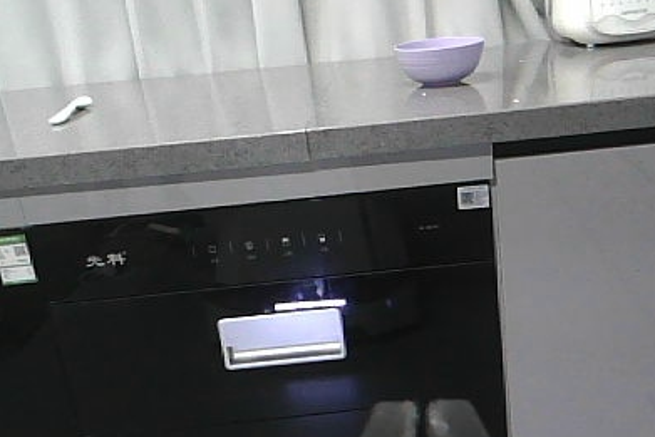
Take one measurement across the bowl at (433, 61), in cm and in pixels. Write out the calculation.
Physical size ≈ 11.4 cm
Opposite edges: (399, 61), (478, 61)
Apparent size = 478 - 399 = 79 px
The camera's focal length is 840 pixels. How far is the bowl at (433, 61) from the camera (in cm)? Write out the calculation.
Depth = focal length * physical size / apparent size = 840 * 11.4 / 79 = 121.2 cm
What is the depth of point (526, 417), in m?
1.20
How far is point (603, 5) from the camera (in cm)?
140.2
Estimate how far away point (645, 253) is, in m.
1.11
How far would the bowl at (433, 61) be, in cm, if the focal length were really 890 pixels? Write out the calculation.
Depth = focal length * physical size / apparent size = 890 * 11.4 / 79 = 128.4 cm
